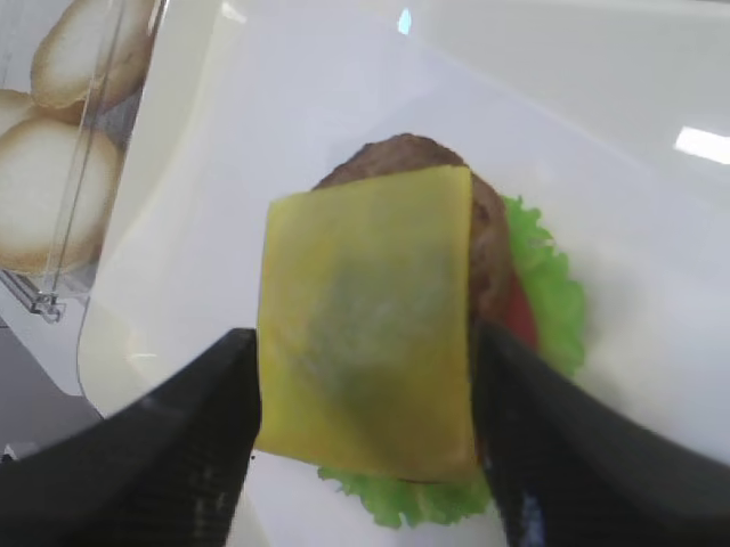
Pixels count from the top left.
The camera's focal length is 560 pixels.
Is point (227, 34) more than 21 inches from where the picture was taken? no
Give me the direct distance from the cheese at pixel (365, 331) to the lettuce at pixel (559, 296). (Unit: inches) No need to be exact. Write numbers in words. two inches
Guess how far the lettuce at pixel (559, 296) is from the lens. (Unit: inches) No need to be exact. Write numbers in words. six inches
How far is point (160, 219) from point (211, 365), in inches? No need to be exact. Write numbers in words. nine inches
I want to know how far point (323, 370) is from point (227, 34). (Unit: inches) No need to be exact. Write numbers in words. eight inches
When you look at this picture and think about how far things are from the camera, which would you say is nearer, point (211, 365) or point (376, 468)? point (211, 365)
